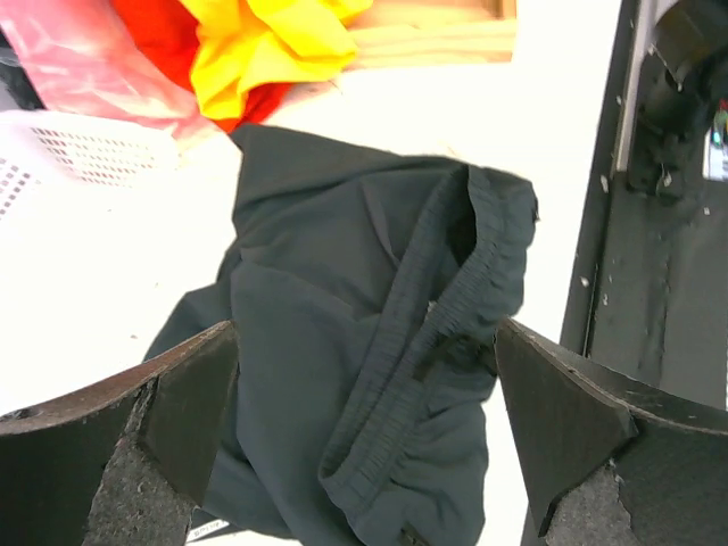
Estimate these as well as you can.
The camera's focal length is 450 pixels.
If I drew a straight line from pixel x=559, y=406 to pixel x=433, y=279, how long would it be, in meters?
0.34 m
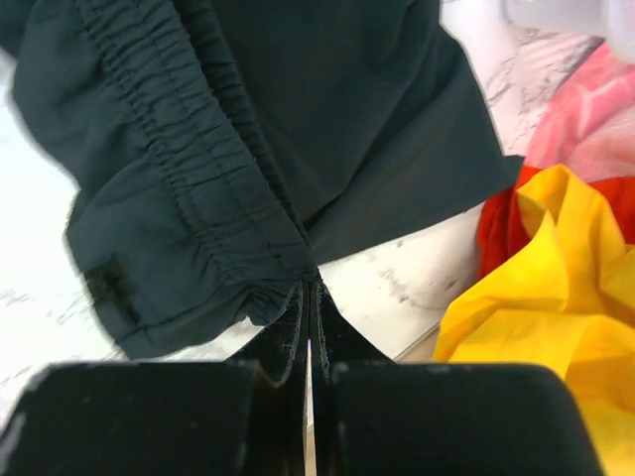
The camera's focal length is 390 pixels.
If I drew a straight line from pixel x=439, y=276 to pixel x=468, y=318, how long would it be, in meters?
0.06 m
